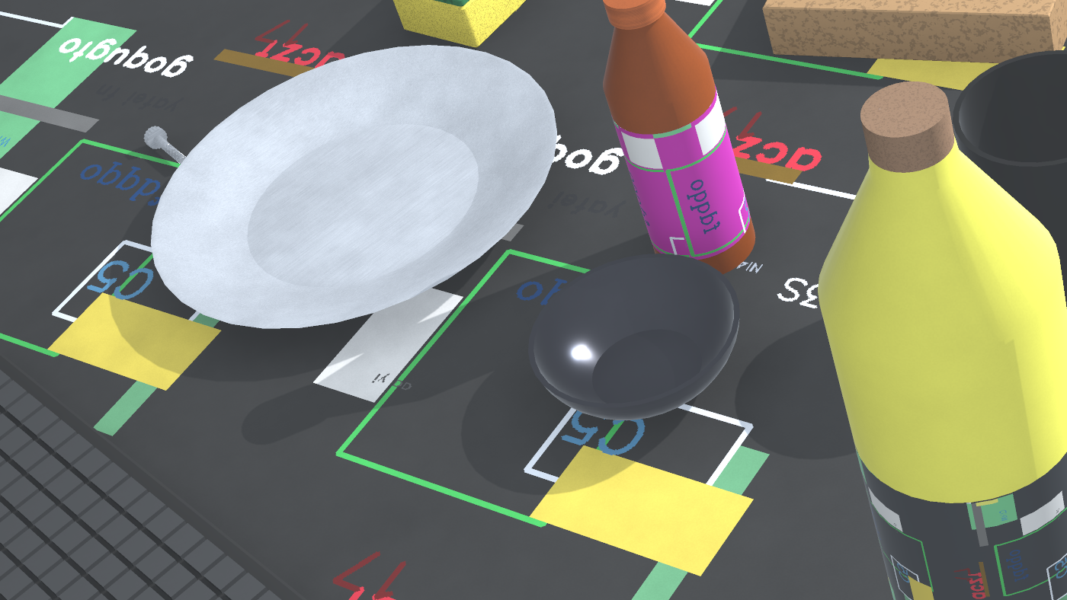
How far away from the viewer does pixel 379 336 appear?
1.197 m

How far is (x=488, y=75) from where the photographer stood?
1.318 metres

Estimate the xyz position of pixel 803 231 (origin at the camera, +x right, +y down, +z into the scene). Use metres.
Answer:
(0.149, -0.038, 1.163)

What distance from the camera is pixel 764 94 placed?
1.261m

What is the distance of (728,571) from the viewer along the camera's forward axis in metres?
1.003

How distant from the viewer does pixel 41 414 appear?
1200mm

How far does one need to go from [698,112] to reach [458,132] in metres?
0.257

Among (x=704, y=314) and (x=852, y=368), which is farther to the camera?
(x=704, y=314)

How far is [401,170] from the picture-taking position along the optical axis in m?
1.298

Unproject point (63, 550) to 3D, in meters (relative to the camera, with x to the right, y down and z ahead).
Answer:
(-0.248, 0.132, 1.113)

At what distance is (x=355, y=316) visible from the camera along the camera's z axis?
3.860 ft

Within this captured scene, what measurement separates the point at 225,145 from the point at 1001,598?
673mm

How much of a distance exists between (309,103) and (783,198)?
1.110ft

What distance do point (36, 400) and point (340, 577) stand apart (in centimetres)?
24.9

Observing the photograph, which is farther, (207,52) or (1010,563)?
(207,52)

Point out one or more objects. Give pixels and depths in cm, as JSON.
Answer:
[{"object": "plate", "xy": [354, 186], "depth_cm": 129.9}, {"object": "bolt", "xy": [160, 141], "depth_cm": 138.3}]

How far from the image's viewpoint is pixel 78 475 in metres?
1.158

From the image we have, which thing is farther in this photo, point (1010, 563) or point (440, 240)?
point (440, 240)
